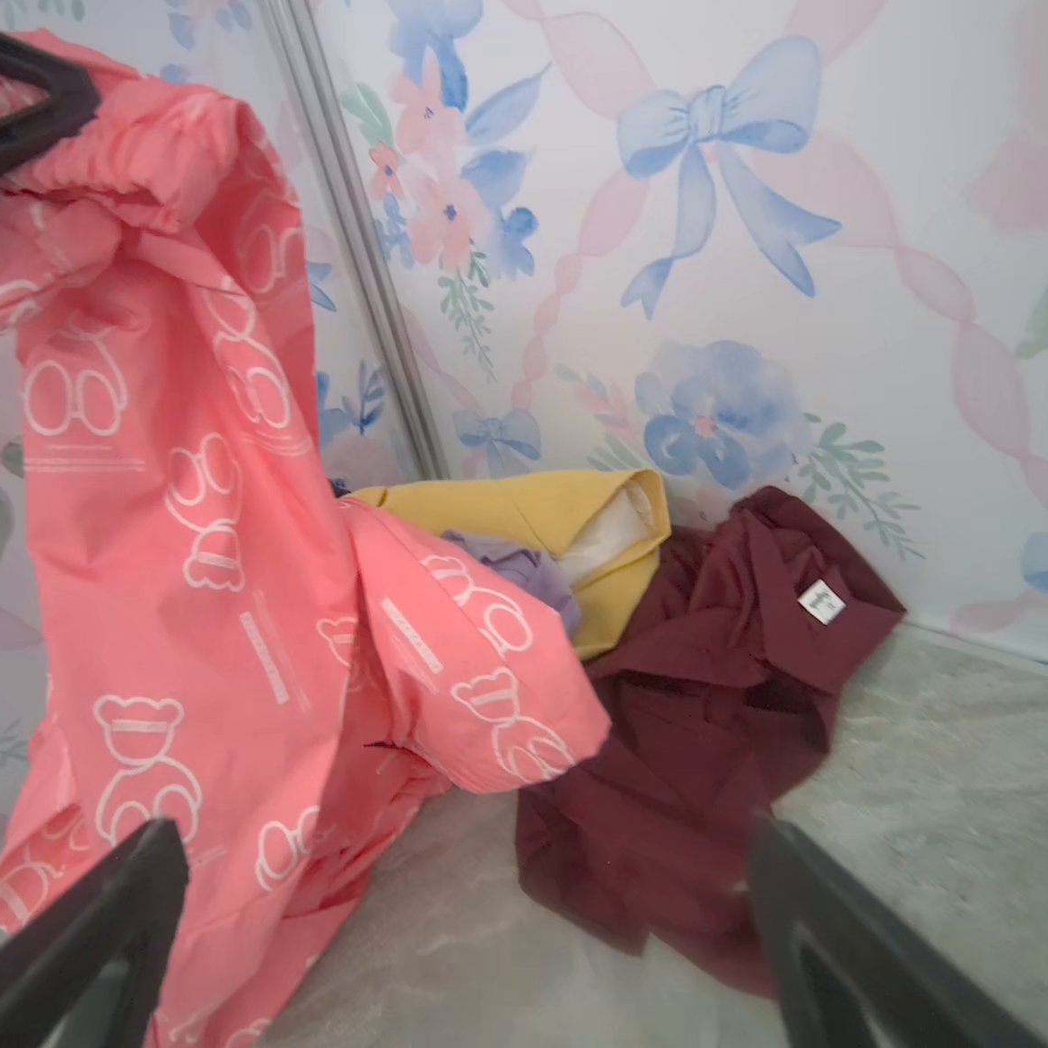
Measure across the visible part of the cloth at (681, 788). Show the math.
Actual size ≈ 35.3 cm
Edges: (626, 949), (785, 493)
Size in pixels = √((785 − 626)² + (949 − 493)²) = 483 px
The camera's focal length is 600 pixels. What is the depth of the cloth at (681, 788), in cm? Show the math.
Distance from the camera = focal length × actual size ÷ size in pixels = 600 × 35.3 ÷ 483 = 43.9 cm
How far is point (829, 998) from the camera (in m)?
0.078
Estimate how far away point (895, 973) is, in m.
0.064
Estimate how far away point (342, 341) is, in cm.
72.9
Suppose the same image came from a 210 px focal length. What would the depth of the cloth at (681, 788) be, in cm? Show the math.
Distance from the camera = focal length × actual size ÷ size in pixels = 210 × 35.3 ÷ 483 = 15.3 cm
